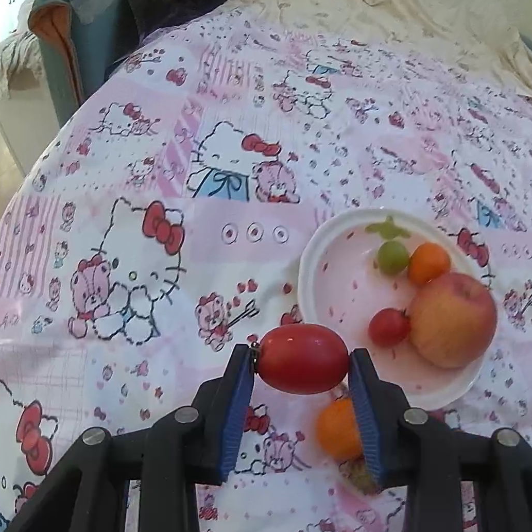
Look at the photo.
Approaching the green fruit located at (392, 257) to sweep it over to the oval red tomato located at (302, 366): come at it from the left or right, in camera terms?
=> right
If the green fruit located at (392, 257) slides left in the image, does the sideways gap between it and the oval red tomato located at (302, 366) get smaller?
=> yes
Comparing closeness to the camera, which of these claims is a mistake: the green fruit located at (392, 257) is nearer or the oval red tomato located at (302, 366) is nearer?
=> the green fruit is nearer
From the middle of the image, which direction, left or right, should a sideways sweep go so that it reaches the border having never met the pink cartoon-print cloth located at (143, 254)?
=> right
